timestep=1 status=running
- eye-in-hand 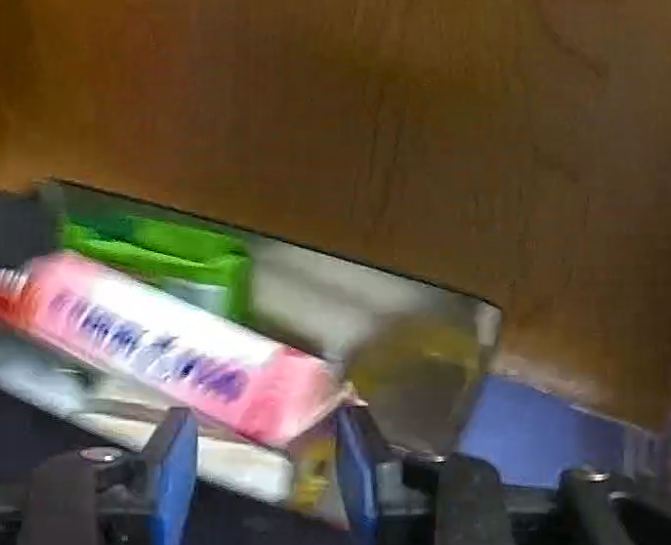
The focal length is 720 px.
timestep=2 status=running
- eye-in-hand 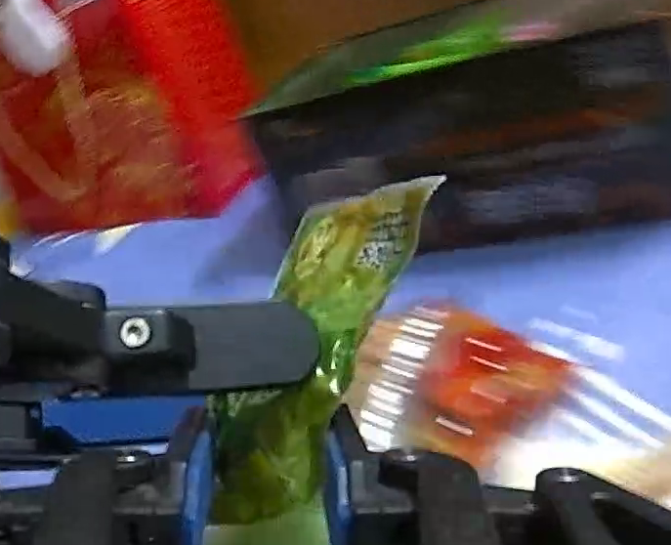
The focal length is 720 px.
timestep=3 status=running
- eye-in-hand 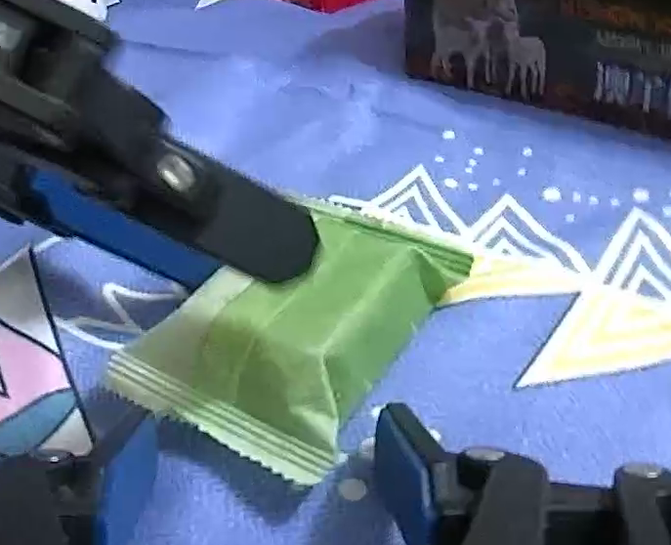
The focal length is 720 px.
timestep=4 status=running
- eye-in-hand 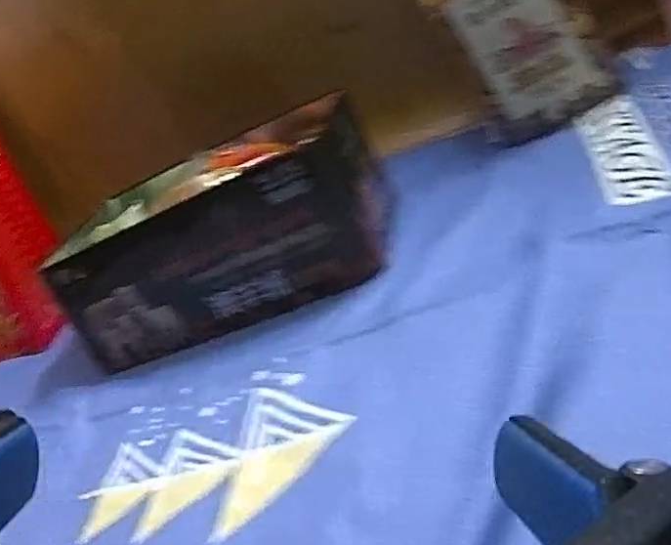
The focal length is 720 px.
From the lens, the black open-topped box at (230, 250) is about 41.0 cm away.
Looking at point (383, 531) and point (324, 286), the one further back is point (324, 286).
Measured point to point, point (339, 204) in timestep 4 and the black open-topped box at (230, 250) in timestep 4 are 6.9 cm apart.
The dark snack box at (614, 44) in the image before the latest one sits 29.1 cm from the camera.
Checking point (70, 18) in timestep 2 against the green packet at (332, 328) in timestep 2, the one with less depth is the green packet at (332, 328) in timestep 2.
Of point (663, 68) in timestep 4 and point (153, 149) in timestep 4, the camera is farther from point (153, 149) in timestep 4.
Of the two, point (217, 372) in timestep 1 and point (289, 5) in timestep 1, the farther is point (289, 5) in timestep 1.
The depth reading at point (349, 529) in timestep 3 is 15.2 cm.
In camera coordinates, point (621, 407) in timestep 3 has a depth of 17.5 cm.
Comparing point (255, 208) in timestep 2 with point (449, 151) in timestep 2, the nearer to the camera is point (449, 151) in timestep 2.
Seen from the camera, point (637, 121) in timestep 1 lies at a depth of 29.8 cm.
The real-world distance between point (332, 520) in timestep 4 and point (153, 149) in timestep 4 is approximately 44.0 cm.
